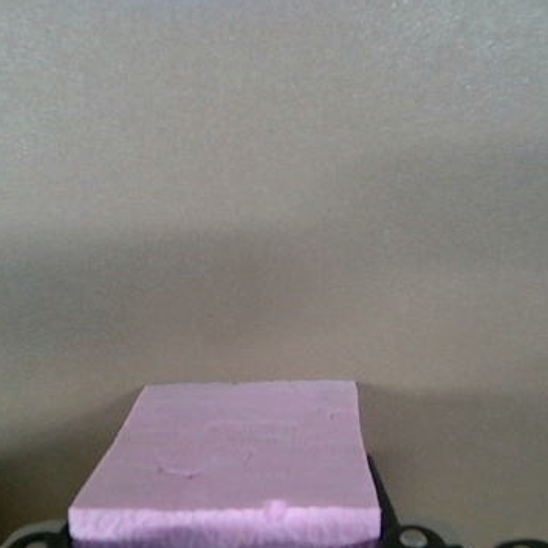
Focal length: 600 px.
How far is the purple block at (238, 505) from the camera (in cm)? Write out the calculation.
Real size ≈ 5.7 cm
Endpoints: (73, 505), (376, 505)
Size in the image = 376 − 73 = 303 px
Depth = focal length × real size ÷ size in the image = 600 × 5.7 ÷ 303 = 11.3 cm
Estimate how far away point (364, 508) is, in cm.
10.9
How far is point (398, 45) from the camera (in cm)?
14.7
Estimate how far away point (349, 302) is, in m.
0.16
